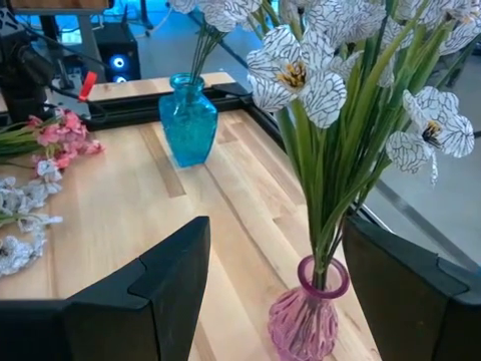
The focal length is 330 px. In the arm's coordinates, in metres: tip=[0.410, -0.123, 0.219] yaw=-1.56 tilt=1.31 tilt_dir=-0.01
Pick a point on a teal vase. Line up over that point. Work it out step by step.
Teal vase: at (187, 110)
Where the gripper would land: below the picture
Offset right in the picture ≈ -0.090 m
Offset up in the picture ≈ 0.334 m
Picture right, in the arm's axes = (cos(yaw), sin(yaw)) = (cos(-1.56), sin(-1.56)) = (0.011, -1.000)
Picture up, in the arm's axes = (-sin(yaw), cos(yaw)) = (1.000, 0.011)
Move = offset right * picture right + offset up * picture up = -0.090 * (0.011, -1.000) + 0.334 * (1.000, 0.011) = (0.333, 0.094) m
New position = tip + move = (0.410, -0.123) + (0.333, 0.094) = (0.743, -0.029) m
Length of the move = sqrt(0.333^2 + 0.094^2) = 0.346 m
Lined up already (within 0.02 m)? 0.346 >= 0.02, so no
